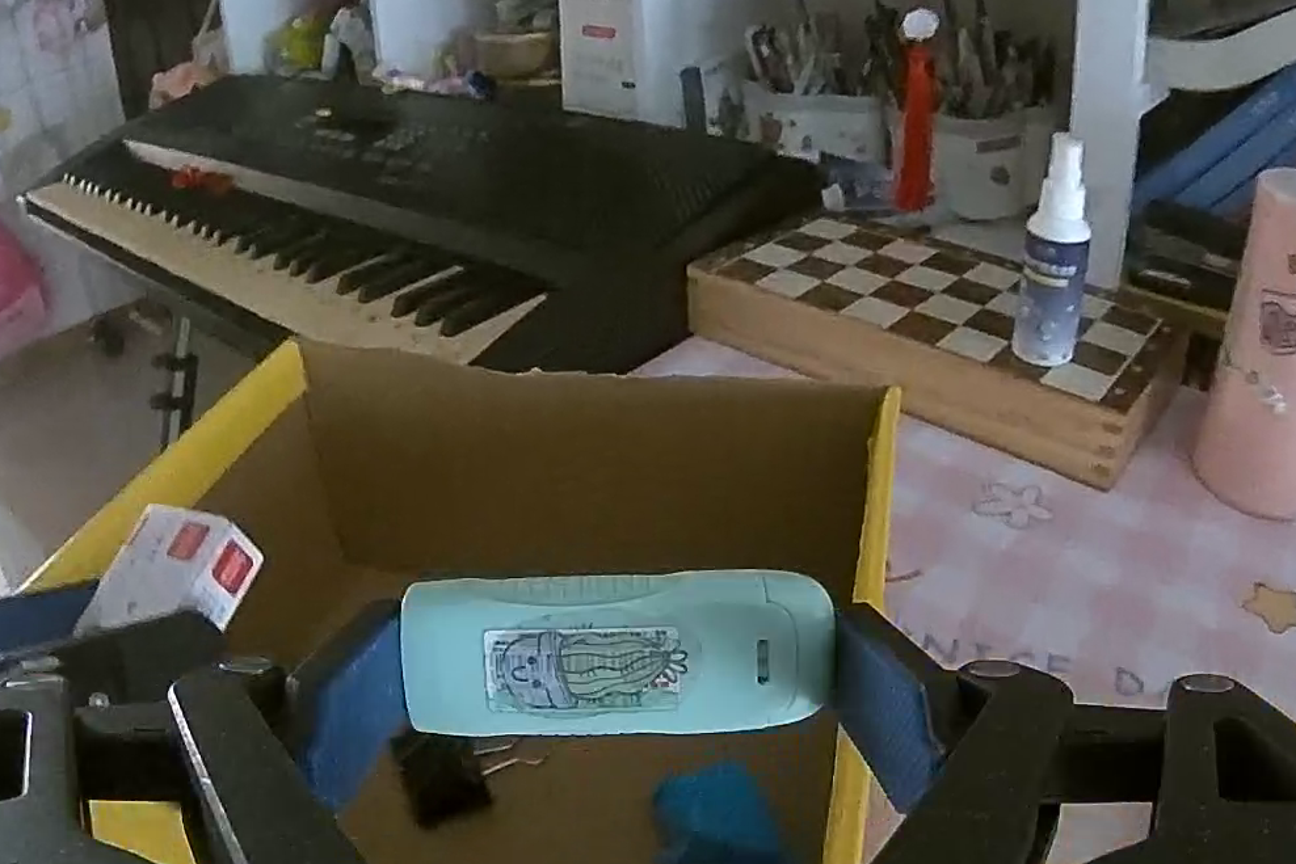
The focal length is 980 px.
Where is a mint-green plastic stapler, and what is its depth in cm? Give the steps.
Pixel: (621, 656)
Opposite edges: (615, 574), (621, 734)
Size in pixels = √((621 - 615)² + (734 - 574)²) = 160 px
Real size ≈ 2.2 cm
Depth = focal length · real size / size in pixels = 980 · 2.2 / 160 = 13.5 cm
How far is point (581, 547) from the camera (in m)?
0.387
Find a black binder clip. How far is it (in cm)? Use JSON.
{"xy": [433, 780], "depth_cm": 31.1}
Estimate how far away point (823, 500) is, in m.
0.342
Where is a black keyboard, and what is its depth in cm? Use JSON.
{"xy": [444, 201], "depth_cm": 74.4}
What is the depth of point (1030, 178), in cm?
74.6
